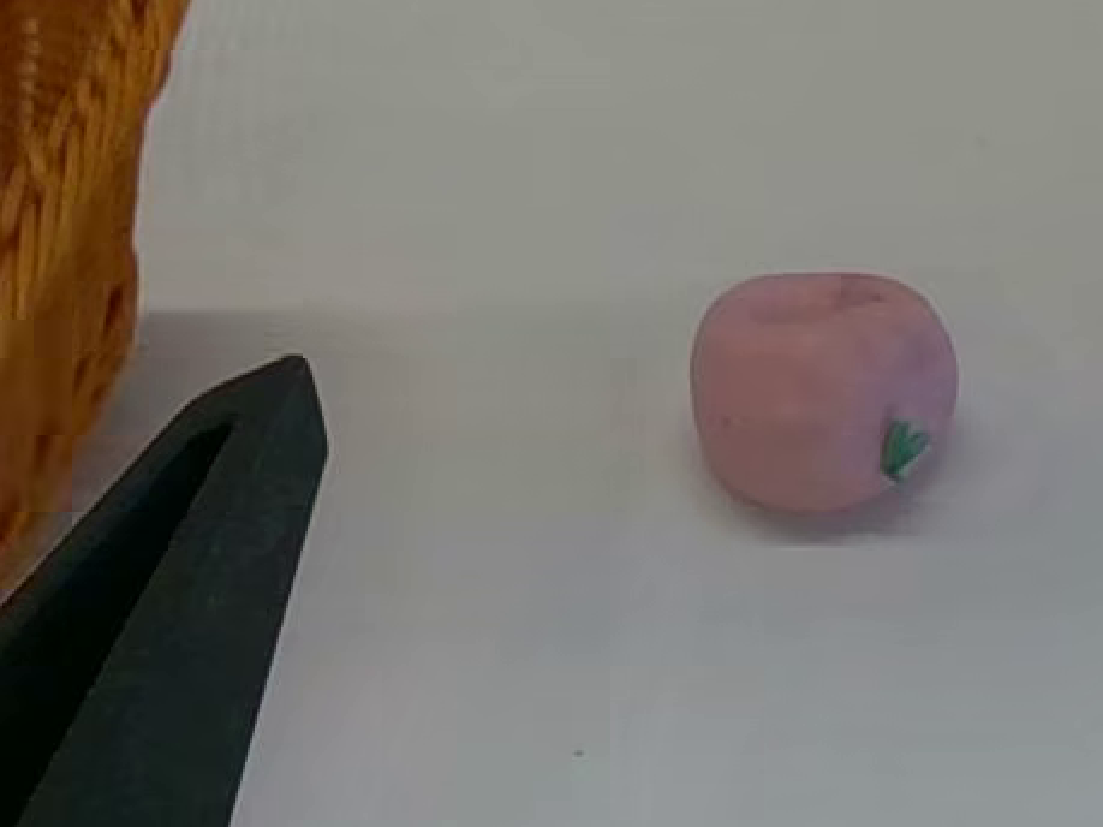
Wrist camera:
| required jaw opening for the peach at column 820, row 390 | 6 centimetres. |
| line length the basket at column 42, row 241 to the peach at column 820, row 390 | 17 centimetres. |
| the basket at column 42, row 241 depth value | 33 centimetres. |
